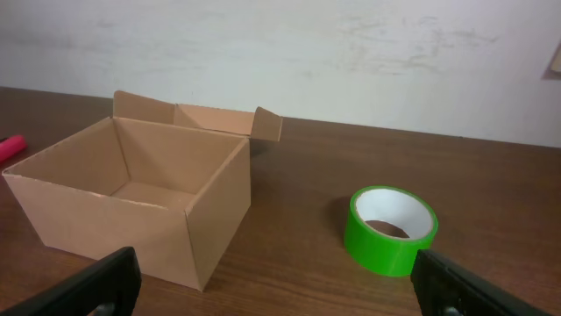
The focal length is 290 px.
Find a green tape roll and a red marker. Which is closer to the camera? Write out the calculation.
Green tape roll: at (384, 253), depth ≈ 27.7 cm
Red marker: at (14, 146), depth ≈ 47.2 cm
Depths: 27.7 < 47.2
Answer: green tape roll
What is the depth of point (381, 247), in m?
0.275
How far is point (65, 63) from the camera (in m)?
0.698
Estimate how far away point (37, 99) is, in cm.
69.6
